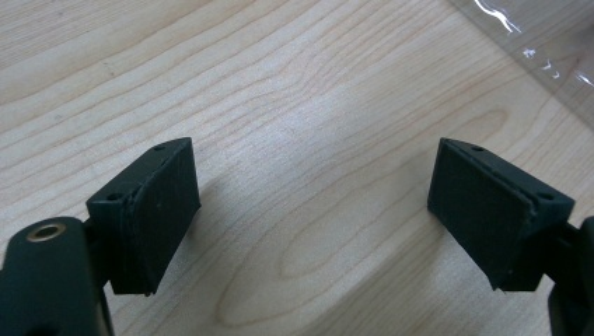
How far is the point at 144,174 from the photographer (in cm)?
6.8

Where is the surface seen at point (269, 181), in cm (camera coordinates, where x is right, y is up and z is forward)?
(-0.9, -0.5, 10.3)

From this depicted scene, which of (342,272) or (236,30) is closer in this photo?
(342,272)

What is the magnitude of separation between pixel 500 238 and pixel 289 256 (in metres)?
0.056

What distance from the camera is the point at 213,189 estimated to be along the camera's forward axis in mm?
101

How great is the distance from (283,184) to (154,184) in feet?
0.145

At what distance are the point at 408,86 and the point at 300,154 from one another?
0.053 metres

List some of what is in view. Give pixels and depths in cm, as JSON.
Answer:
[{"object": "bag", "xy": [554, 49], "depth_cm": 13.0}]

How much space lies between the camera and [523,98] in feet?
0.393

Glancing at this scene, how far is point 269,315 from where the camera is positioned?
0.283 ft

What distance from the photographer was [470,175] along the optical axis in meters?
0.071

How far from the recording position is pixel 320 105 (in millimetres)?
116

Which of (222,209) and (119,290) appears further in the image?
(222,209)

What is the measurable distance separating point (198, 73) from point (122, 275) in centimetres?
8.3

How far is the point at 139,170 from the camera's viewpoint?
7.0 cm

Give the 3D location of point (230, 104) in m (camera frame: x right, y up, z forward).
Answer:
(-0.025, 0.024, 0.115)

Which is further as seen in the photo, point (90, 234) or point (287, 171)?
point (287, 171)

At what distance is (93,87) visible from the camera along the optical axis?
4.59 inches
